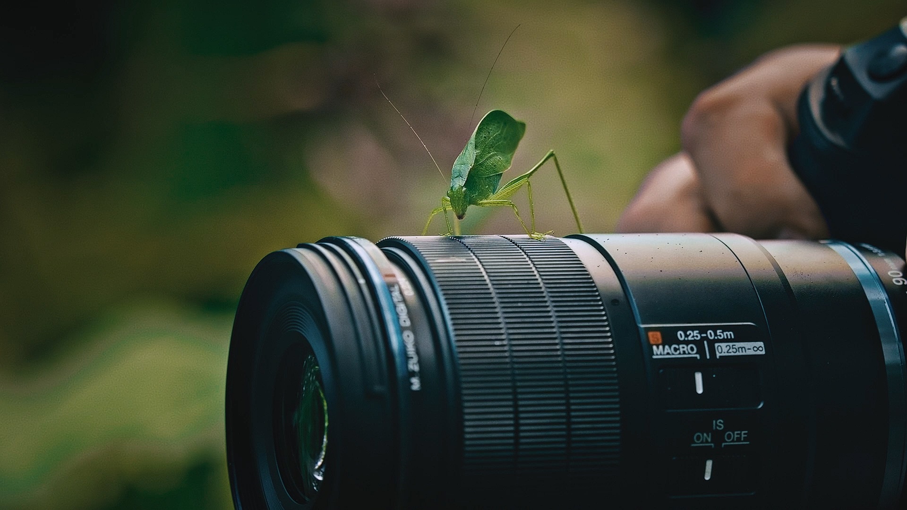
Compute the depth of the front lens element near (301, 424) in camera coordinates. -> ~264 mm.
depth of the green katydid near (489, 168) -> ~271 mm.
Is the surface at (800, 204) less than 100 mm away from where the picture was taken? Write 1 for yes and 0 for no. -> 0
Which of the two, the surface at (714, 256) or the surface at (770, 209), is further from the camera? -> The surface at (770, 209).
